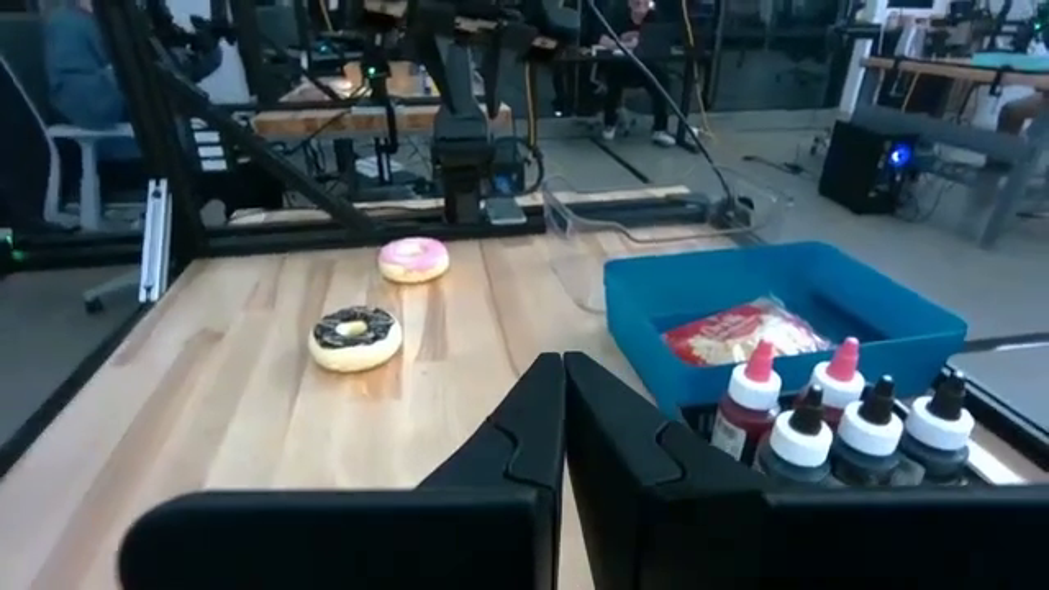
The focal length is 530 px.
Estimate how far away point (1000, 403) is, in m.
0.41
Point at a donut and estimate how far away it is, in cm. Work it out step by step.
Position in the image: (354, 336)
Edge pixels: (308, 339), (402, 339)
Apparent span = 402 - 308 = 94 px
Actual span ≈ 8.2 cm
Depth = focal length × actual span / apparent span = 530 × 8.2 / 94 = 46.2 cm
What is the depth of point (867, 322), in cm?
51.5
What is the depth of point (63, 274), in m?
0.66
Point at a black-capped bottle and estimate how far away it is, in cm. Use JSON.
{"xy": [864, 451], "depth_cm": 27.8}
